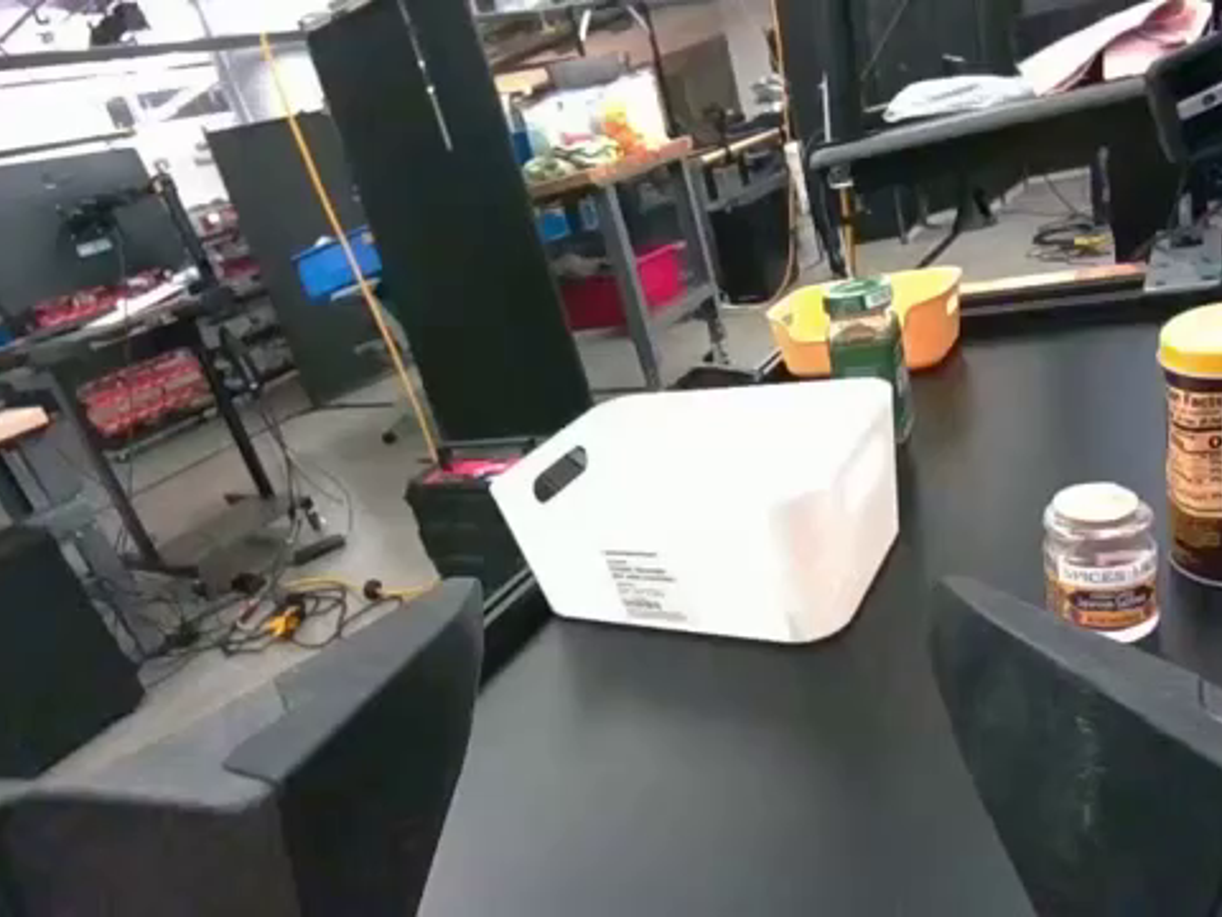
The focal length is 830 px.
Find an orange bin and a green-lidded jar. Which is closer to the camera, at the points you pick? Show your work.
Orange bin: pixel (922, 289), depth ≈ 68.1 cm
Green-lidded jar: pixel (866, 332), depth ≈ 53.3 cm
Comparison: 53.3 < 68.1
Closer to the camera: green-lidded jar
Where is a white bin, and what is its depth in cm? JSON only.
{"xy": [719, 526], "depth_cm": 36.6}
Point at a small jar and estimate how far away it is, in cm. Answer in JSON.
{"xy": [1098, 518], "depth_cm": 31.5}
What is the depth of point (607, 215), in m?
2.997
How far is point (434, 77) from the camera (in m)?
2.680
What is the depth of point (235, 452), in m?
4.226
